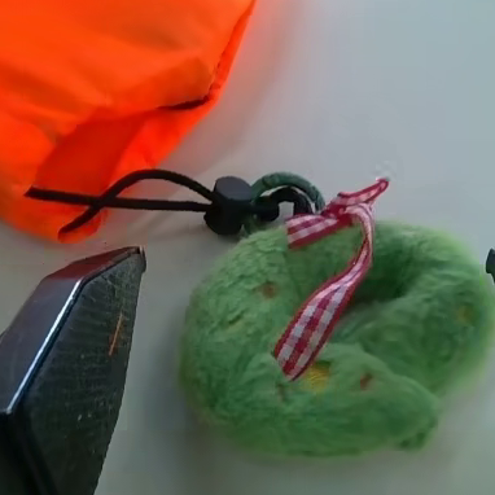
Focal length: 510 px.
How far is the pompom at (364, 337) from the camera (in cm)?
10.4
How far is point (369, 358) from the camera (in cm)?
9.9
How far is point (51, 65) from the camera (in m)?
0.114
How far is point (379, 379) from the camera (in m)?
0.095
